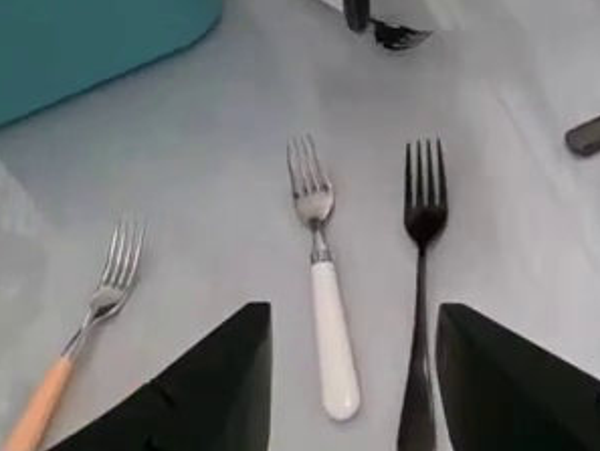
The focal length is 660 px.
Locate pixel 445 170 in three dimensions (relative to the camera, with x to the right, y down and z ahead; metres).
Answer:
(0.082, -0.031, 0.369)

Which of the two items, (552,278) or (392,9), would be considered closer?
(552,278)

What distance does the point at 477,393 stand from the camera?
0.285ft

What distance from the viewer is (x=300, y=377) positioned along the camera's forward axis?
0.327 m

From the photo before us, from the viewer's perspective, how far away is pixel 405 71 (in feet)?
1.396

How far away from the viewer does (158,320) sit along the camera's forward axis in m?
0.378

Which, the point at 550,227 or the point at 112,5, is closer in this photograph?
the point at 550,227

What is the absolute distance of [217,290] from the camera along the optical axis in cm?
37.6

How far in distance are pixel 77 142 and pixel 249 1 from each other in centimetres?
17.6

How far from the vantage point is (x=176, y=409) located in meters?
0.068

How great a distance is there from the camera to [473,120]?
383mm

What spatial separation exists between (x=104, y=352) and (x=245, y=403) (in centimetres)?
32.1

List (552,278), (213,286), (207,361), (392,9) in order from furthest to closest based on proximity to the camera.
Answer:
(392,9)
(213,286)
(552,278)
(207,361)

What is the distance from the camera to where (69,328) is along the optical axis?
39.8cm

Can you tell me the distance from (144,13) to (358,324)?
0.919 feet

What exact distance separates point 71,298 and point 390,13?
0.290 m

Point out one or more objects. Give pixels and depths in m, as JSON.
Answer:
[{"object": "white-handled fork", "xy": [328, 298], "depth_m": 0.339}, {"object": "black fork", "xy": [419, 308], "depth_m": 0.324}]

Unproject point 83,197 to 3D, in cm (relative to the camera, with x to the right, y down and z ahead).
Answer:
(-15.2, -2.0, 46.0)
